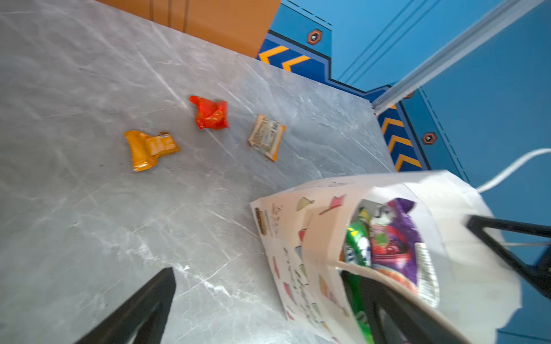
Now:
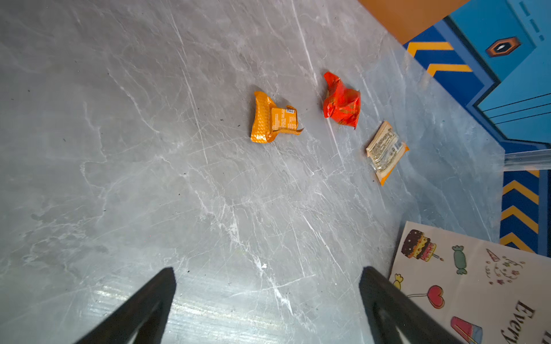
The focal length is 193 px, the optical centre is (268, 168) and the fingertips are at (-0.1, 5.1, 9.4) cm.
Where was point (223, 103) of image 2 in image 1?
[99, 152]
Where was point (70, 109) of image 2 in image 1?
out of view
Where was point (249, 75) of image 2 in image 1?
[118, 122]
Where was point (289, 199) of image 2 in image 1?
[192, 203]
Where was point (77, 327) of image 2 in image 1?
out of view
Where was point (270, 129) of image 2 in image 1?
[149, 155]
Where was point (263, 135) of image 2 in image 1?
[145, 162]
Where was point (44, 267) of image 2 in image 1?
out of view
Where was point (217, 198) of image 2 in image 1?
[117, 231]
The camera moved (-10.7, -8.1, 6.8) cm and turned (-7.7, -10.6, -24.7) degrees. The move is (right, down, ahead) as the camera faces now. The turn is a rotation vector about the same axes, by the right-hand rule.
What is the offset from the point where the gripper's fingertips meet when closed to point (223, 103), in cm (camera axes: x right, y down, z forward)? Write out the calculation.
Match in image 1: (99, 152)
Lens distortion: small
Without the rotation = (99, 152) rotated by (7.7, 10.6, 24.7) degrees = (172, 73)
Disparity in x = 172 − 223 = -51 px
Pixels from centre = 172 − 268 = -96 px
Depth = (focal length × move right − pixels from centre × move ahead) ÷ disparity = (193 × (-10.7) − (-96) × 6.8) ÷ (-51) = (-2065.1 − (-652.8)) ÷ (-51) = -1412.3 ÷ (-51) = 27.7 cm
Right of the camera ≈ -6.5 cm
Down from the camera ≈ -8.7 cm
Offset = (right, down, depth) − fingertips = (-6.5, -8.7, 27.7) − (-0.1, 5.1, 9.4) = (-6.4, -13.8, 18.3) cm
Between the fingers? no
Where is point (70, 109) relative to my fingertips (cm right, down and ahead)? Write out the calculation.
Match in image 1: out of view, so can't triangulate
Depth ≈ 20.5 cm
Right of the camera ≈ -21.1 cm
Down from the camera ≈ -5.9 cm
Offset = (right, down, depth) − fingertips = (-21.1, -5.9, 20.5) − (-0.1, 5.1, 9.4) = (-21.0, -11.0, 11.1) cm
Between the fingers? no
